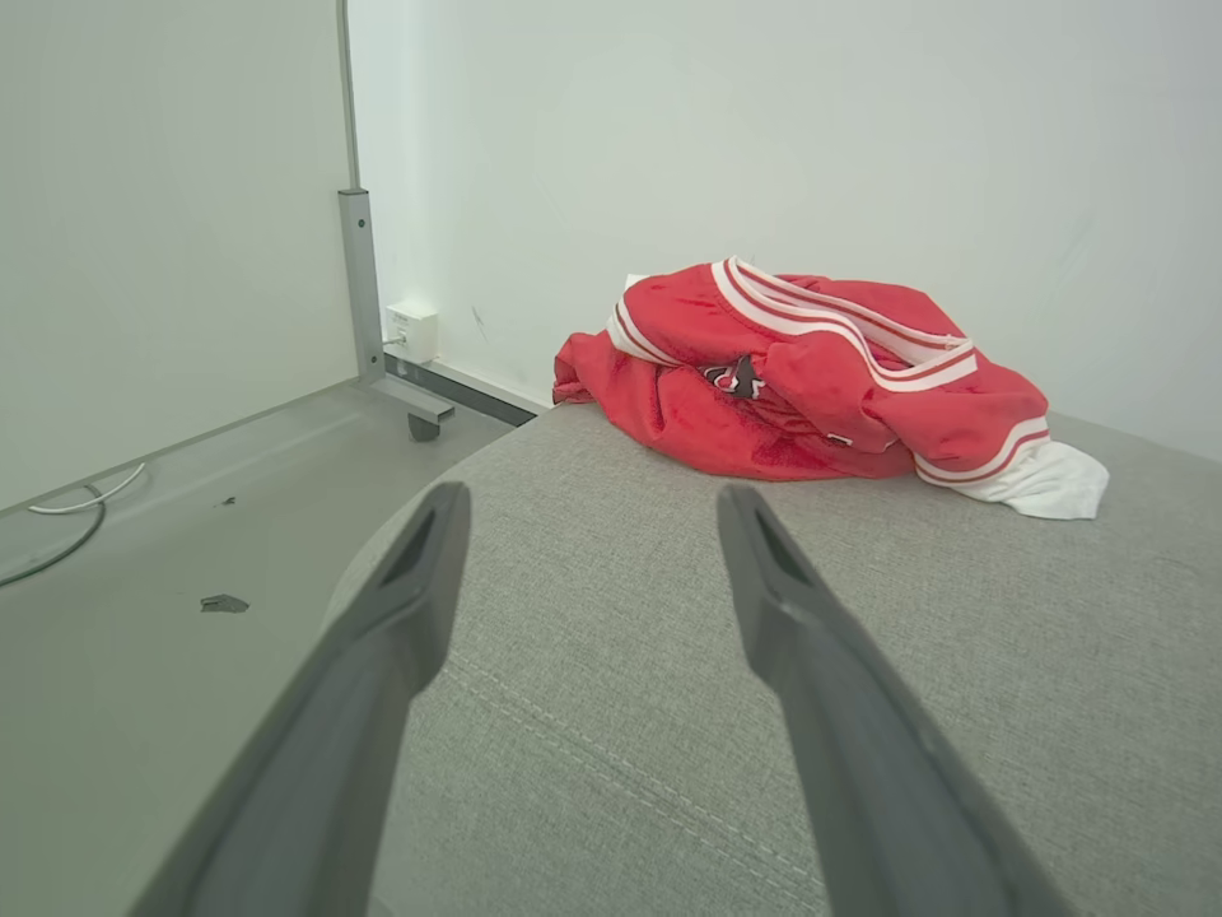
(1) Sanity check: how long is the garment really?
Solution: 12.1 inches.
